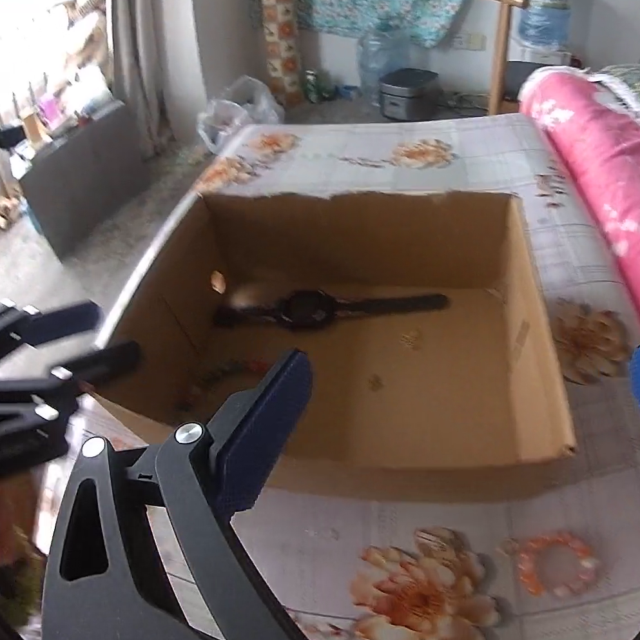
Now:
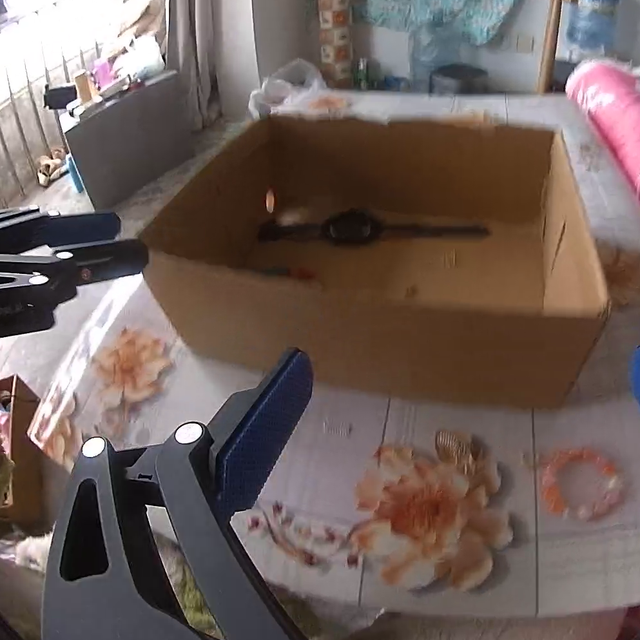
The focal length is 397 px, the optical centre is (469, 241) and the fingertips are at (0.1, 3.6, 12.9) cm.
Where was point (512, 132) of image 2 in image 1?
[465, 198]
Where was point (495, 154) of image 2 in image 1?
[448, 222]
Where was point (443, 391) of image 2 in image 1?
[419, 499]
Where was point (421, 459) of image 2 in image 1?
[406, 558]
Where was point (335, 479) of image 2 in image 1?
[330, 579]
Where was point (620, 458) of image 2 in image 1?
[592, 540]
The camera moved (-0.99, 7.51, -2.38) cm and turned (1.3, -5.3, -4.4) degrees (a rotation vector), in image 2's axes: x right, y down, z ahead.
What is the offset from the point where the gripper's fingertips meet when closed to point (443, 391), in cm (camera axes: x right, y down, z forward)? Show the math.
Match in image 1: (419, 499)
Lens distortion: too large to triangulate
Depth: about 24.2 cm
Right of the camera: about -1.6 cm
Down from the camera: about 9.6 cm
Offset = (right, down, depth) - fingertips = (-1.6, 9.6, 24.2) - (0.1, 3.6, 12.9) = (-1.7, 6.0, 11.3) cm
Between the fingers? no
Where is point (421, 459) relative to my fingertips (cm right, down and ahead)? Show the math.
Match in image 1: (406, 558)
Lens distortion: too large to triangulate
Depth: about 22.5 cm
Right of the camera: about -3.1 cm
Down from the camera: about 13.9 cm
Offset = (right, down, depth) - fingertips = (-3.1, 13.9, 22.5) - (0.1, 3.6, 12.9) = (-3.2, 10.3, 9.6) cm
Between the fingers? no
